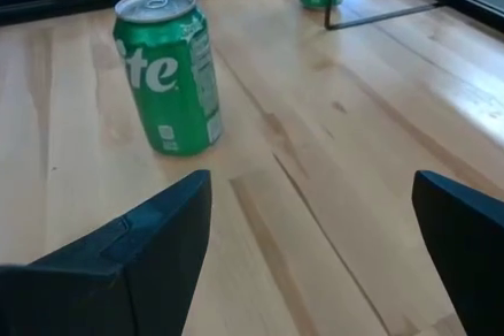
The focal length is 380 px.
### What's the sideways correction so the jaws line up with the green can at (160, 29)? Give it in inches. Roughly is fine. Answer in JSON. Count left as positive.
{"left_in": 4}

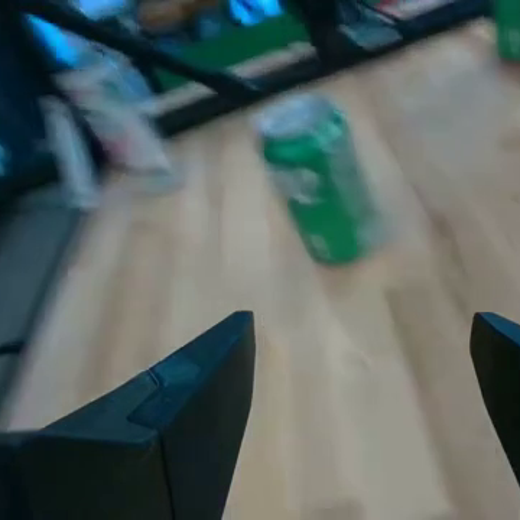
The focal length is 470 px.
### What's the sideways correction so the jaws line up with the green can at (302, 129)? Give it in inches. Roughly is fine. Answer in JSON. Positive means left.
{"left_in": 1}

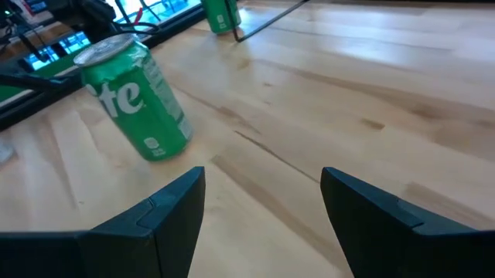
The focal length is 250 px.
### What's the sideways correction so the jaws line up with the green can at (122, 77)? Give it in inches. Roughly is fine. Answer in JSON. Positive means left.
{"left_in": 4}

